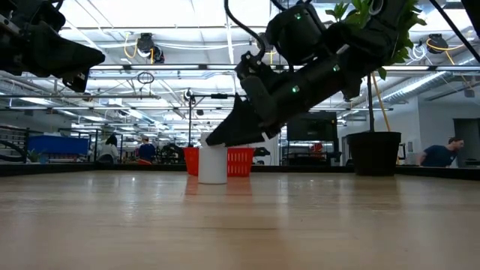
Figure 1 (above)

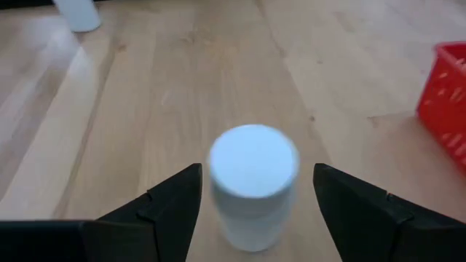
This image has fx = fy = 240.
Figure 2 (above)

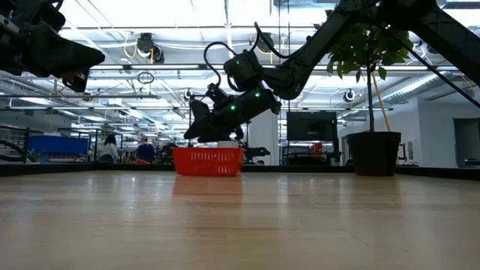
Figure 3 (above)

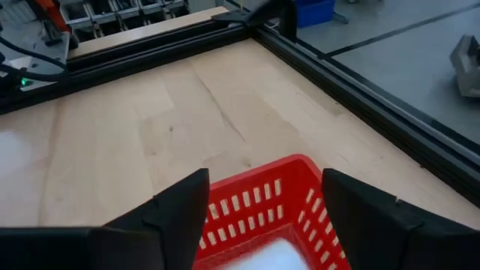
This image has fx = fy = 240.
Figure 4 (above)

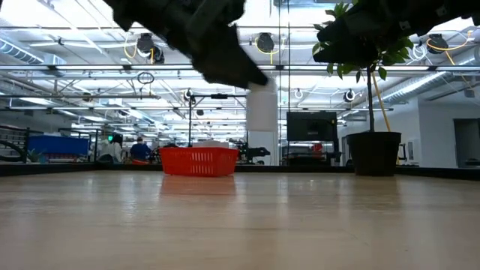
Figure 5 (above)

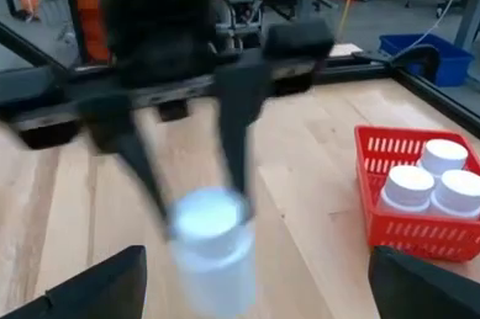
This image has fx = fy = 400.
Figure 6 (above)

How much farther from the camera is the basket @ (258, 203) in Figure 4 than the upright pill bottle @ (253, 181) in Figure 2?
5.8 centimetres
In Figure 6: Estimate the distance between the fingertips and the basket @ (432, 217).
about 26.7 centimetres
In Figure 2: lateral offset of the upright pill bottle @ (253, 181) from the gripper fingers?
0.3 centimetres to the left
